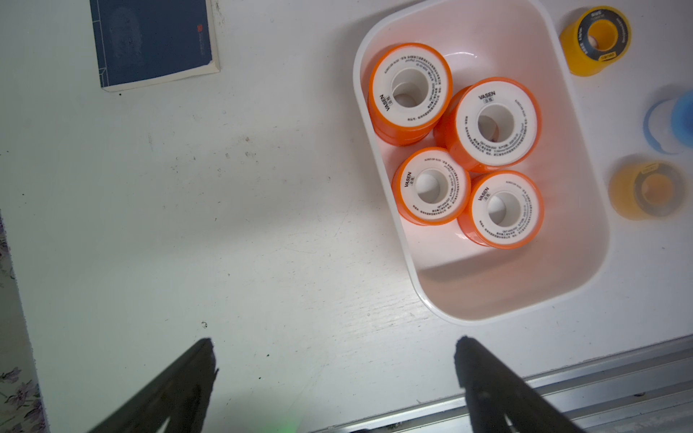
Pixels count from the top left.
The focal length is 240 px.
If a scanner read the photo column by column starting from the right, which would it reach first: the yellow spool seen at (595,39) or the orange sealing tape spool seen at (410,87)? the yellow spool
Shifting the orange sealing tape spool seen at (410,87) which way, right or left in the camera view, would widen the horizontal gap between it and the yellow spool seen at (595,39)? left
